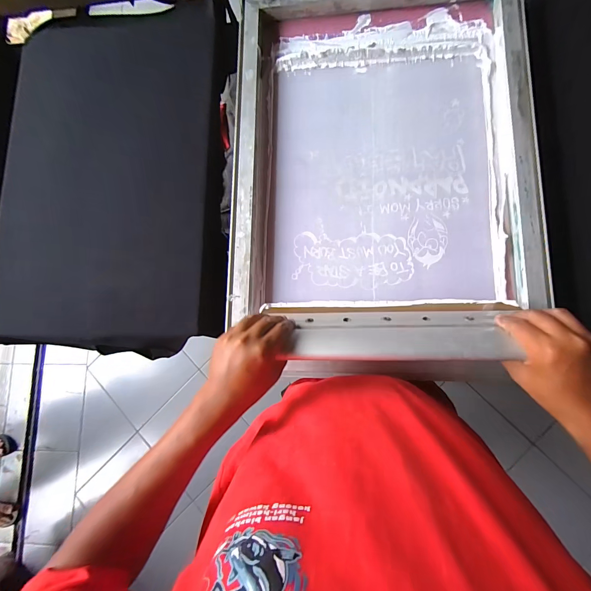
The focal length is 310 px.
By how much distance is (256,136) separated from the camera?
1.739 ft

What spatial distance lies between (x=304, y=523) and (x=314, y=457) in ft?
0.215

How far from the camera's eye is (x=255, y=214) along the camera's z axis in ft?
1.704

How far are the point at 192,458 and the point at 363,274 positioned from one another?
0.337 meters

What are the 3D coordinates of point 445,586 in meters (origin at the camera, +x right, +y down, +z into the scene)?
(0.082, 0.159, 0.163)

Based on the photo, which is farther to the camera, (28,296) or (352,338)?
(28,296)

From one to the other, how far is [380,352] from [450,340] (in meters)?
0.078

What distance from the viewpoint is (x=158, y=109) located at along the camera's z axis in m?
0.583

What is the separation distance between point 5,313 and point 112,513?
0.447m

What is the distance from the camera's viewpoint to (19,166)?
582mm

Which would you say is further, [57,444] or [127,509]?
[57,444]

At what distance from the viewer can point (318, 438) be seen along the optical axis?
30.0 centimetres

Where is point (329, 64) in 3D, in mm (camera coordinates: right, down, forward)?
(63, -401, 552)

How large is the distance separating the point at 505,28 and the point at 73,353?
1949mm

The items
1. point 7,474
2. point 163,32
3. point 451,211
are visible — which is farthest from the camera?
point 7,474

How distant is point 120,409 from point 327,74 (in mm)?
1810

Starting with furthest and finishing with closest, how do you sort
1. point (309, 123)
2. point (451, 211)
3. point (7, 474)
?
point (7, 474)
point (309, 123)
point (451, 211)

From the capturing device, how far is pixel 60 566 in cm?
29.8

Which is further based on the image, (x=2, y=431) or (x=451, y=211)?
(x=2, y=431)

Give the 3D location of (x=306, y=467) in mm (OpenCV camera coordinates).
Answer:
(11, 150, 270)

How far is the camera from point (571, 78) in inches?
19.36

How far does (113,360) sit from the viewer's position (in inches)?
64.40

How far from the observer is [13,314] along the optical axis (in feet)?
1.876
